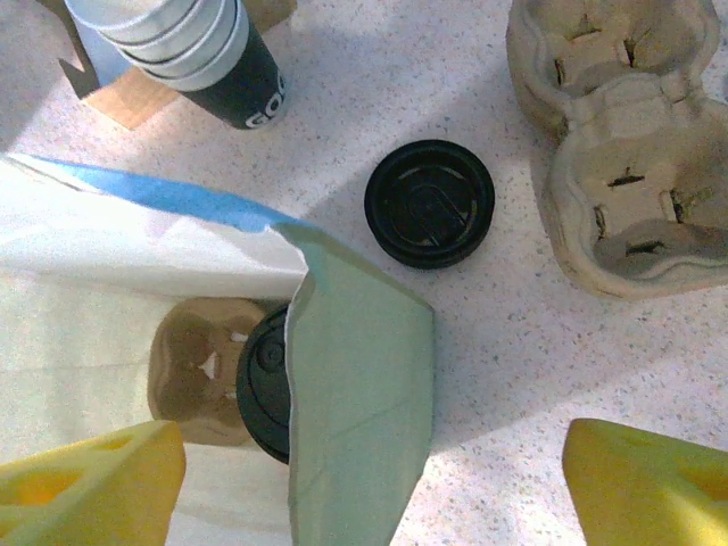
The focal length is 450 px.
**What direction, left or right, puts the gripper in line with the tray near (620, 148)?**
right

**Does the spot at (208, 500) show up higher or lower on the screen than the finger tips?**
lower

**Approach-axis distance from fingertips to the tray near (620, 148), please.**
approx. 19.9 cm

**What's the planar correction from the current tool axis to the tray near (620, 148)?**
right: 14.7 cm; up: 2.6 cm

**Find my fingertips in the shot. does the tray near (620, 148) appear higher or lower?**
higher

